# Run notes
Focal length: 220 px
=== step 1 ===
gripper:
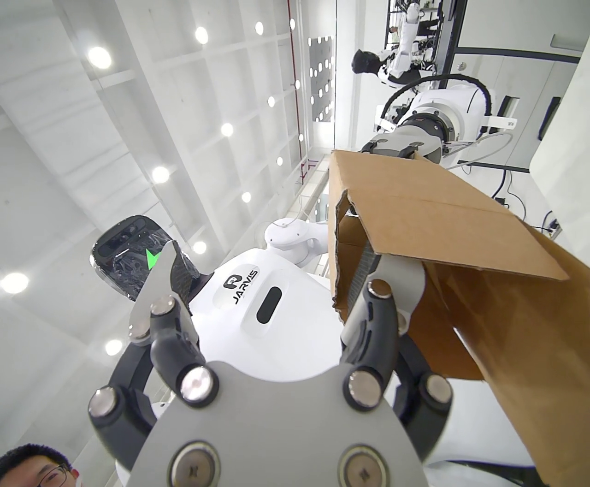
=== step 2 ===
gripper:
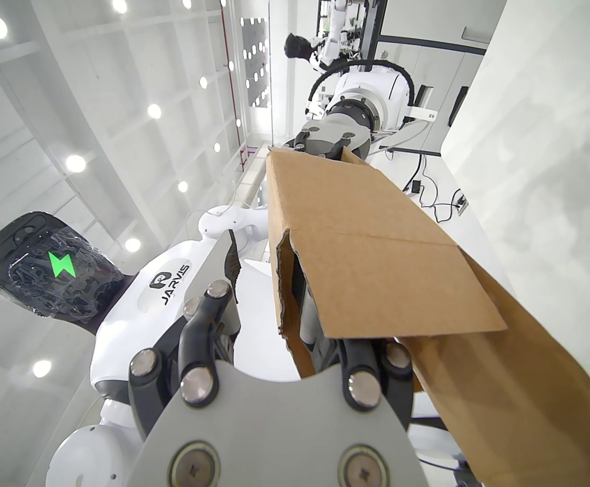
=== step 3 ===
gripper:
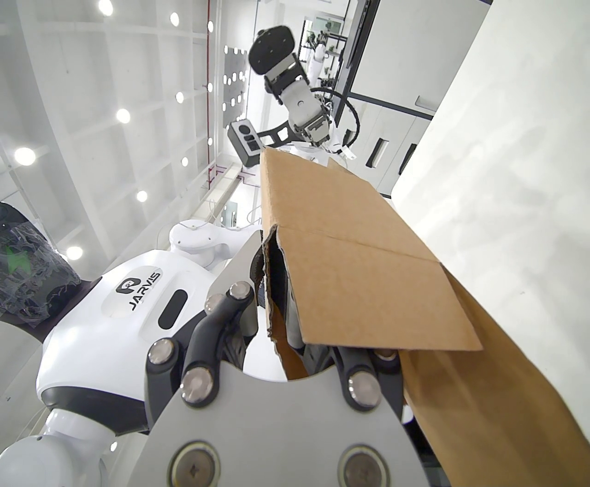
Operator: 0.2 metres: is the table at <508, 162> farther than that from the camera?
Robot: Yep
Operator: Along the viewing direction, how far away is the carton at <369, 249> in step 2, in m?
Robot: 0.09
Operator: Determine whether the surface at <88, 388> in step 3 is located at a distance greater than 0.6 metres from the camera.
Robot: Nope
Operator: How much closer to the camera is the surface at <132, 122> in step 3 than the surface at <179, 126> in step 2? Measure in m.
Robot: 0.58
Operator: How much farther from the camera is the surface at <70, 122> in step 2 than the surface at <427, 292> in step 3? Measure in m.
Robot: 2.83
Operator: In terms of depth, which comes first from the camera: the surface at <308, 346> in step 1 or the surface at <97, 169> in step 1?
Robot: surface at <308, 346> in step 1
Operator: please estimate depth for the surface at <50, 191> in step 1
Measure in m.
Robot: 2.95
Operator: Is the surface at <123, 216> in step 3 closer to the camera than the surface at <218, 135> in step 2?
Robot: Yep
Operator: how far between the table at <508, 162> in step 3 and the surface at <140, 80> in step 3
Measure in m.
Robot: 5.18
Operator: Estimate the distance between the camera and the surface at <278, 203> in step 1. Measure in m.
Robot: 5.97
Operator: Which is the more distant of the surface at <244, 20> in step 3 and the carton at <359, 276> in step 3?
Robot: surface at <244, 20> in step 3
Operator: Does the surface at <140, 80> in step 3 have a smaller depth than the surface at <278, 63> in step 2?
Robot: Yep
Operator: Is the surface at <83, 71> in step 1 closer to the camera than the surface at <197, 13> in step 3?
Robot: Yep
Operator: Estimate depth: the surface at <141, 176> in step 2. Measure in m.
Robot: 3.76
